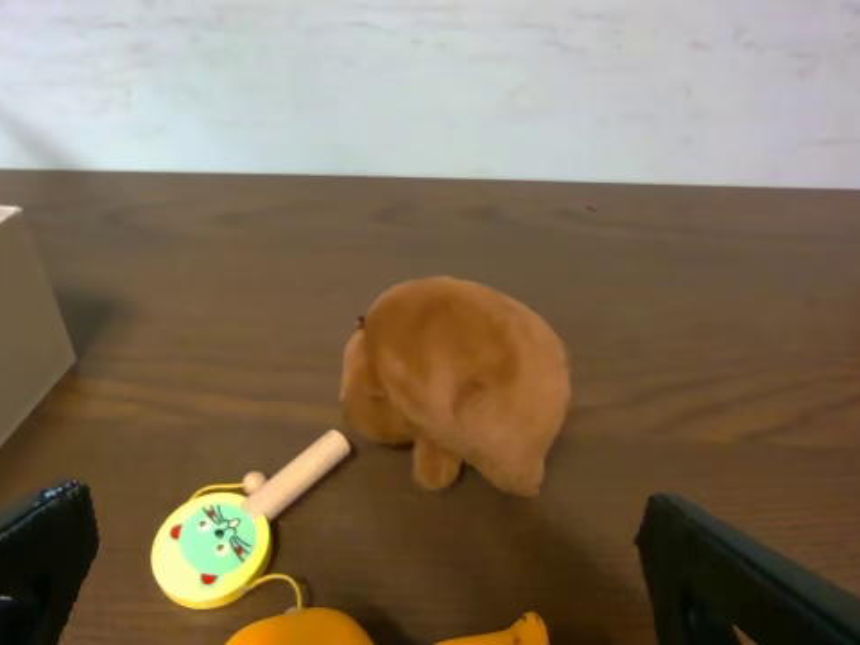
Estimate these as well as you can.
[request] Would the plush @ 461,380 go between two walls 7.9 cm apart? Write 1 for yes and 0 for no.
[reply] 0
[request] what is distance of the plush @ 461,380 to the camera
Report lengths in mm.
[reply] Maybe 245 mm.
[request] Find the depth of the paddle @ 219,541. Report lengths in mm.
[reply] 242 mm from the camera.
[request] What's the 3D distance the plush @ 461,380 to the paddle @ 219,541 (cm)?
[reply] Approximately 12.2 cm.
